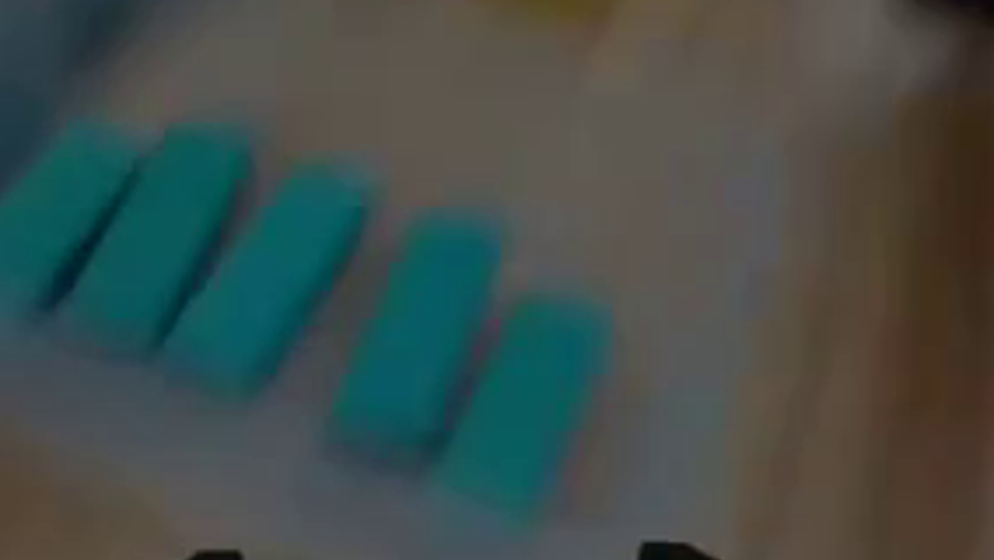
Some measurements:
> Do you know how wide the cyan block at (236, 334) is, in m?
~0.026 metres
